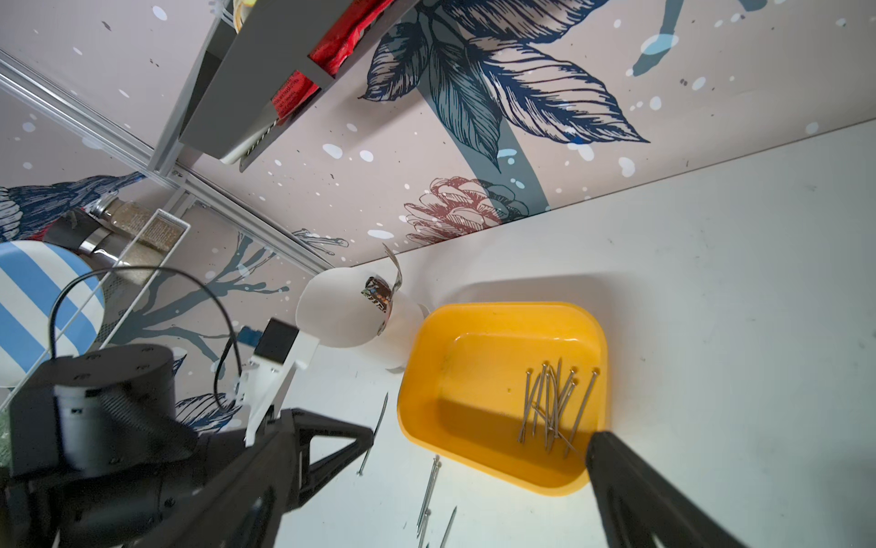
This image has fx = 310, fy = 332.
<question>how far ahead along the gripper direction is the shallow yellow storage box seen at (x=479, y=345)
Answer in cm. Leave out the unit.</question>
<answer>28.1</answer>
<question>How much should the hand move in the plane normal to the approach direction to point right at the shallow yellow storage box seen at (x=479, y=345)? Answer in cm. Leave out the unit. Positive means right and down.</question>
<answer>(5.5, 19.3)</answer>
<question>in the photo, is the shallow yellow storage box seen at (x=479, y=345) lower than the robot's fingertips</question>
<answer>no</answer>
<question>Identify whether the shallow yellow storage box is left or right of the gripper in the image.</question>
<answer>right</answer>
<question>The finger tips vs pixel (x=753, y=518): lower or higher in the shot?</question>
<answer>higher</answer>
